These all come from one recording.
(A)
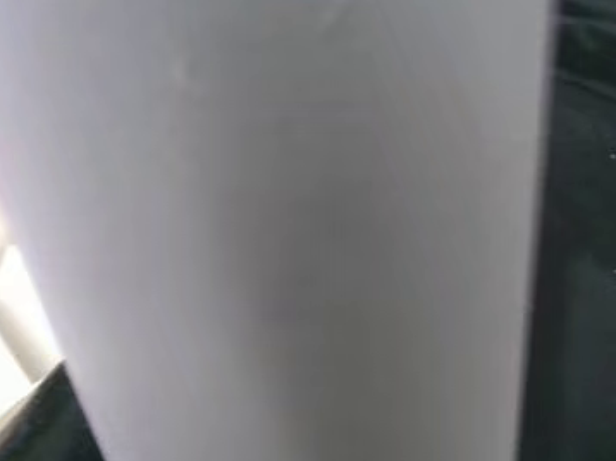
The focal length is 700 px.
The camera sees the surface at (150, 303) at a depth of 5.4 cm.
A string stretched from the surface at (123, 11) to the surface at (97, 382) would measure 3.1 cm.
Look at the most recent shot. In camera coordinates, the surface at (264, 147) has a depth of 5.1 cm.
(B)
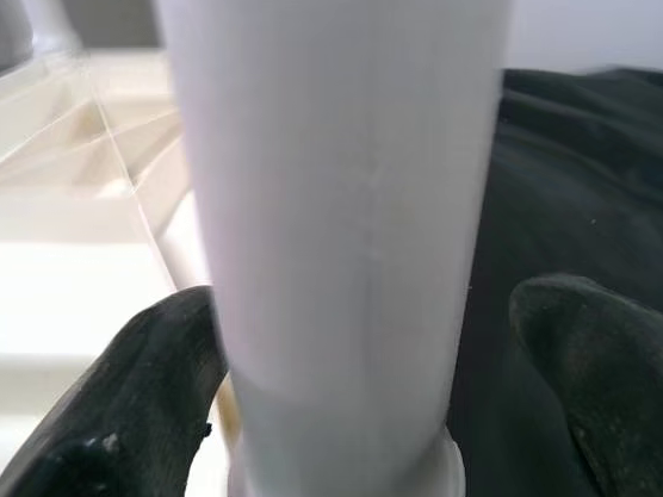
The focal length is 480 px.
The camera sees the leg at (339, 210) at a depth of 5.4 cm.
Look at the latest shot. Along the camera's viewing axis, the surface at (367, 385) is 6.4 cm out.
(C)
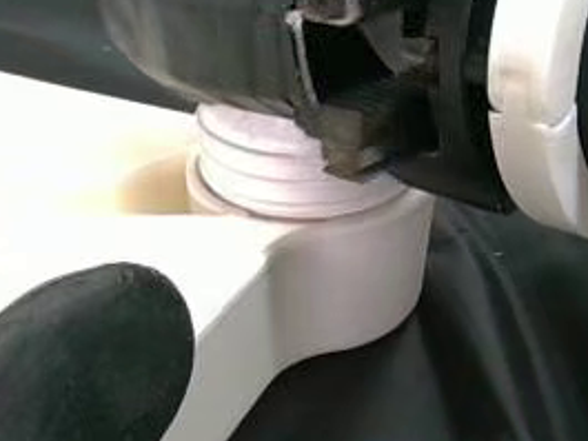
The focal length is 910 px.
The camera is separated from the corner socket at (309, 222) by 16.2 cm.
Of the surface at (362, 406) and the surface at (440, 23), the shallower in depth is the surface at (440, 23).
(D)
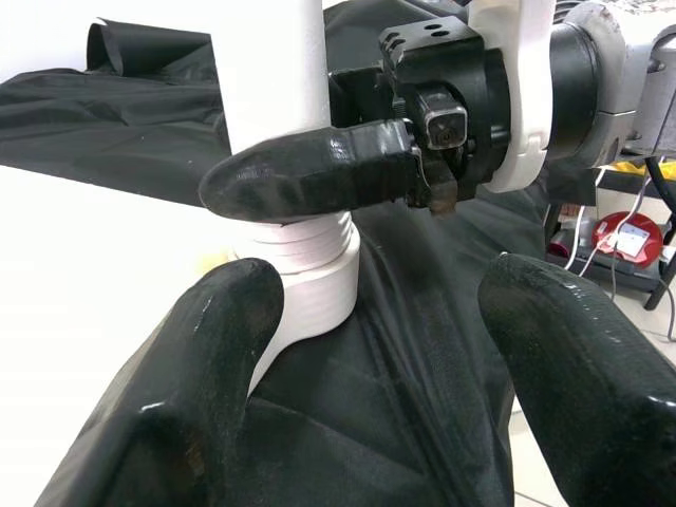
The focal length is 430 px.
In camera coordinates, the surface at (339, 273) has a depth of 16.3 cm.
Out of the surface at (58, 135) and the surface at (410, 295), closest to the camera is the surface at (410, 295).
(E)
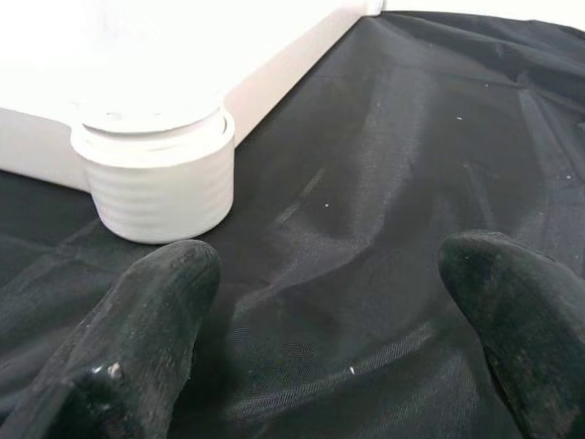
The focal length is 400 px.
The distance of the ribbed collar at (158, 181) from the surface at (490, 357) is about 9.7 cm.
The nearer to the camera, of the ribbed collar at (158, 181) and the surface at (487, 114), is the ribbed collar at (158, 181).
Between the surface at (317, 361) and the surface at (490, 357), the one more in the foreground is the surface at (490, 357).
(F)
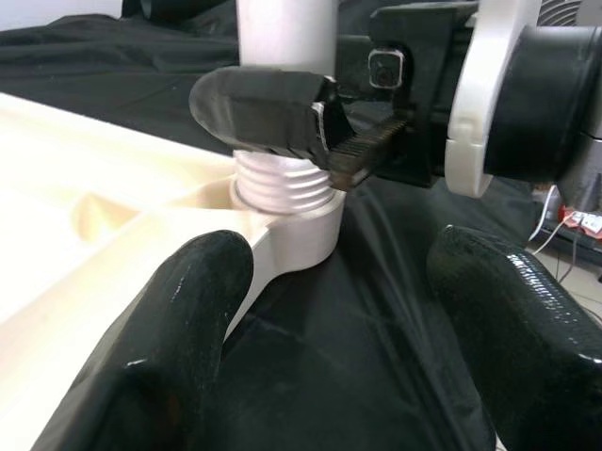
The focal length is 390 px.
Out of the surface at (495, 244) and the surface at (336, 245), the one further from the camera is the surface at (336, 245).
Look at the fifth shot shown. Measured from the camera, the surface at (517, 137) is 22.7 cm away.
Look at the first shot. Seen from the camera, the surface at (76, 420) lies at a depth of 6.4 cm.
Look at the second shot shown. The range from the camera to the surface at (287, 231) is 5.5 cm.
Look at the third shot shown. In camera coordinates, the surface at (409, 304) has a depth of 18.7 cm.
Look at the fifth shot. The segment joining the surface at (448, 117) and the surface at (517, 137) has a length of 4.0 cm.
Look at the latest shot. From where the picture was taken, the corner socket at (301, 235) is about 16.5 cm away.
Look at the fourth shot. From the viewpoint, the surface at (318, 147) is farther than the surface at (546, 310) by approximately 4.6 cm.
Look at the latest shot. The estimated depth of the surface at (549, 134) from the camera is 10.0 cm.
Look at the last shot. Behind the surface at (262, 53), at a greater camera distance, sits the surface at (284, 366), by 2.3 cm.
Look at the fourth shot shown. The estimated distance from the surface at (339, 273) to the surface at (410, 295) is 4.7 cm.
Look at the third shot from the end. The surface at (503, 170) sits 14.0 cm from the camera.
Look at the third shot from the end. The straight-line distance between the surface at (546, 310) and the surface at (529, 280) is 0.9 cm.
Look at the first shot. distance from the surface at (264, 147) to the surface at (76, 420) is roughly 3.2 cm
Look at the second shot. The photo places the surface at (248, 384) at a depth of 7.2 cm.
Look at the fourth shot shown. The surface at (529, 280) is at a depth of 8.0 cm.
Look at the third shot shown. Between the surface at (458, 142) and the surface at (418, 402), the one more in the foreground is the surface at (458, 142).
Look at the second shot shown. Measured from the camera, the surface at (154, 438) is 6.3 cm away.
